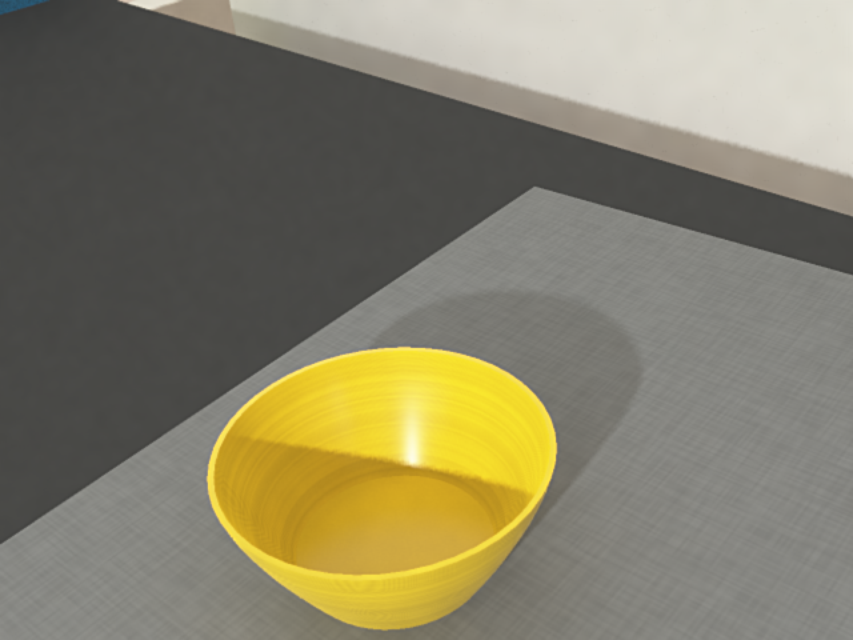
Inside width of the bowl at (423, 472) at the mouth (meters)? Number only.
0.113
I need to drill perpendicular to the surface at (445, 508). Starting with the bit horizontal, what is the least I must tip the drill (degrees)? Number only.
90
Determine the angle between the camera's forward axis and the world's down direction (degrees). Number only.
57
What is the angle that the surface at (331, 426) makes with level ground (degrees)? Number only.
64
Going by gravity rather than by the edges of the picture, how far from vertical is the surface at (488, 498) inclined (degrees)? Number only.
30
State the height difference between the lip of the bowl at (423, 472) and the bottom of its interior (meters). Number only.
0.045
